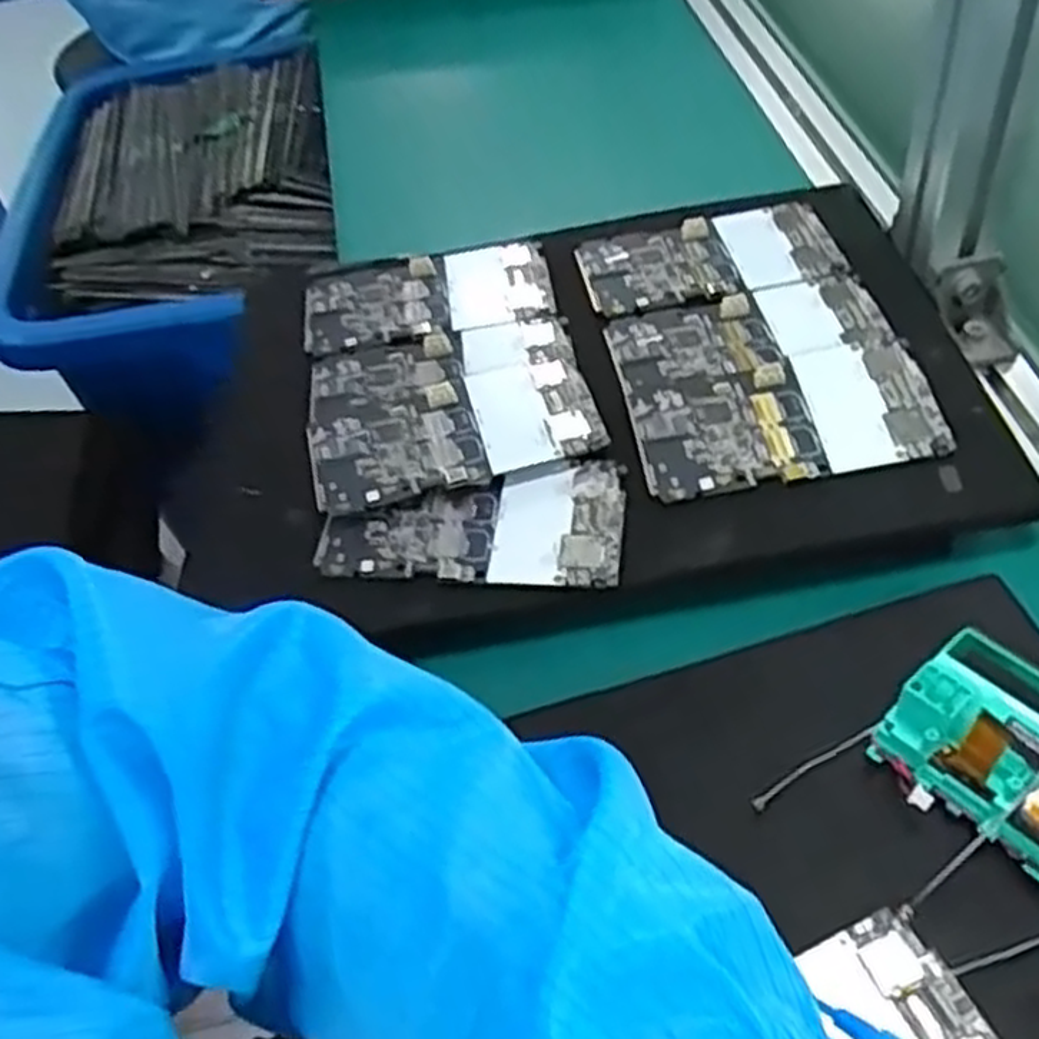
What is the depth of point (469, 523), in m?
0.432
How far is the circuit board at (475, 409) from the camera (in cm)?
47.7
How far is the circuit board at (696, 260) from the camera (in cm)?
53.0
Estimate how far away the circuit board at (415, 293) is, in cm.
53.8
